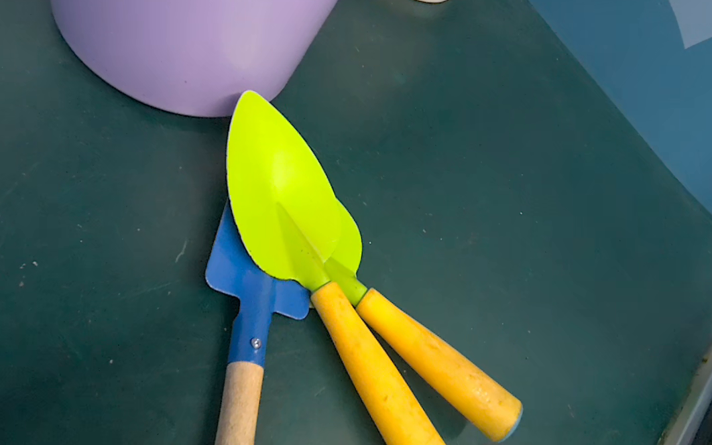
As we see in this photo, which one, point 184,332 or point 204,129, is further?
point 204,129

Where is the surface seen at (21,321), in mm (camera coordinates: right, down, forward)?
(-141, 39, 184)

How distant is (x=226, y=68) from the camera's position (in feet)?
0.76

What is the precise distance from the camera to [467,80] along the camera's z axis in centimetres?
42.4

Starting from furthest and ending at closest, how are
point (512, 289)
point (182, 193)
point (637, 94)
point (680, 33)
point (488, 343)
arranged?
1. point (637, 94)
2. point (680, 33)
3. point (512, 289)
4. point (488, 343)
5. point (182, 193)

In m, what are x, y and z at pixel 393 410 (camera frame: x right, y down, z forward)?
(0.017, 0.085, 0.226)

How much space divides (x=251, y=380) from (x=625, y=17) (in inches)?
23.25

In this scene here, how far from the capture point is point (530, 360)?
0.31m

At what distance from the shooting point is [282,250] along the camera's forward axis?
0.24m

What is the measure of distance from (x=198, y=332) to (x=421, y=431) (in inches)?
4.56

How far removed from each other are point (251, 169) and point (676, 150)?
55.3 centimetres

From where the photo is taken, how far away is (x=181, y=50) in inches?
8.51

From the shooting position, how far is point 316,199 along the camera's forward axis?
0.855 ft

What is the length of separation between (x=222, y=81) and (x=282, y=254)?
3.76 inches

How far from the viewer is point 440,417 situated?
0.26 meters

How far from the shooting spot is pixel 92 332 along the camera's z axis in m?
0.20

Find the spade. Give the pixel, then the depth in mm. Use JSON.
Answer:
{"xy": [251, 267], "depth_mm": 229}

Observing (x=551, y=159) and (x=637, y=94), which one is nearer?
(x=551, y=159)
